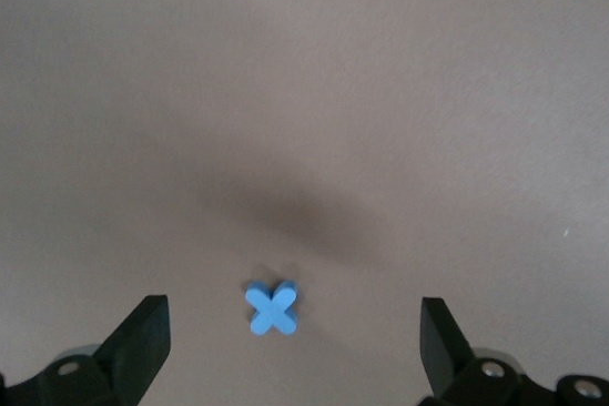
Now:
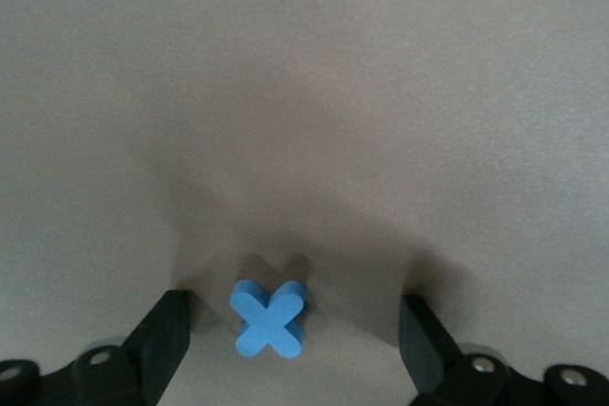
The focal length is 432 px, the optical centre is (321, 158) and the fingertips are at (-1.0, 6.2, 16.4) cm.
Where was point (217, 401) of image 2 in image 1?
[238, 369]
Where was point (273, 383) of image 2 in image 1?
[279, 353]
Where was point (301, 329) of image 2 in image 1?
[295, 313]
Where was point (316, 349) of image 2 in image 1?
[309, 327]
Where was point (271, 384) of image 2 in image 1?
[277, 354]
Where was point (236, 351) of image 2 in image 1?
[251, 331]
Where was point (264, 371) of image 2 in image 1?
[271, 344]
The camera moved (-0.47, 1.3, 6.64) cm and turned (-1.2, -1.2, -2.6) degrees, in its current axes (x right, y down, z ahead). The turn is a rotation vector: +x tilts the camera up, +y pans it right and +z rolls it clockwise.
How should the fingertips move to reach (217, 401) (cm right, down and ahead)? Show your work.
Match in image 1: (238, 369)
Lens distortion: small
Corrected for the turn = (238, 369) rotated by (1.2, 1.2, 2.6) degrees = (239, 353)
Parallax in y = 353 - 401 = -48 px
Pixels from centre = 353 - 158 = 195 px
Depth = (focal length · move down - pixels from centre · move ahead) / parallax = (432 · 1.3 - 195 · 6.64) / (-48) = (561.6 - 1294.8) / (-48) = -733.2 / (-48) = 15.3 cm
Right of the camera = (x - centre x) · depth / focal length = (217 - 321) · 15.3 / 432 = -3.7 cm
Down from the camera = (y - centre y) · depth / focal length = (401 - 158) · 15.3 / 432 = 8.6 cm
From the fingertips = (right, down, depth) - fingertips = (-3.7, 8.6, 15.3) - (-1.0, 6.2, 16.4) = (-2.7, 2.4, -1.1) cm
Between the fingers? no
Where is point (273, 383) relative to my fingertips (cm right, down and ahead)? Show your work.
Match in image 1: (279, 353)
Lens distortion: small
Corrected for the turn = (279, 353) rotated by (1.2, 1.2, 2.6) degrees = (280, 340)
Parallax in y = 340 - 383 = -43 px
Pixels from centre = 340 - 158 = 182 px
Depth = (focal length · move down - pixels from centre · move ahead) / parallax = (432 · 1.3 - 182 · 6.64) / (-43) = (561.6 - 1208.48) / (-43) = -646.88 / (-43) = 15.0 cm
Right of the camera = (x - centre x) · depth / focal length = (273 - 321) · 15.0 / 432 = -1.7 cm
Down from the camera = (y - centre y) · depth / focal length = (383 - 158) · 15.0 / 432 = 7.8 cm
From the fingertips = (right, down, depth) - fingertips = (-1.7, 7.8, 15.0) - (-1.0, 6.2, 16.4) = (-0.7, 1.6, -1.4) cm
Between the fingers? maybe
